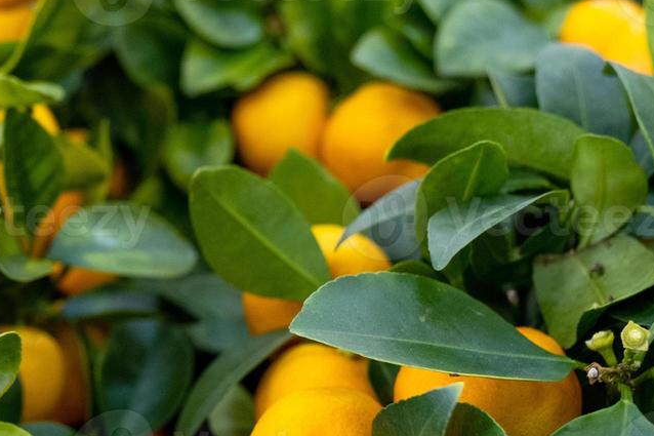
the orange citrus fruit located at column 507, row 395 real-world length:
1.6 in
longest extent of the green leaf located at column 421, row 328:
2.2 in
the orange citrus fruit located at column 507, row 395 camera distance:
14.7 in
